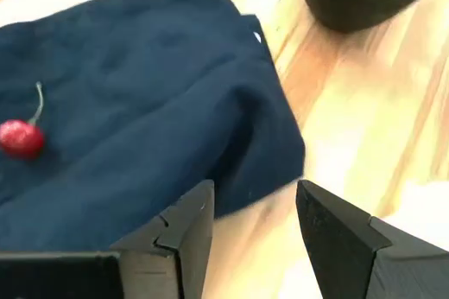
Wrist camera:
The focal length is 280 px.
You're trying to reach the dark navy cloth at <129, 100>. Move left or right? Left.
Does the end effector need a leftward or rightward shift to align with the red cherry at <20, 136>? Left.
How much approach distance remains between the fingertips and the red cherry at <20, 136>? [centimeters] 6.4 cm.
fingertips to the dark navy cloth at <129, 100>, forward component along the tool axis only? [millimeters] 93 mm.
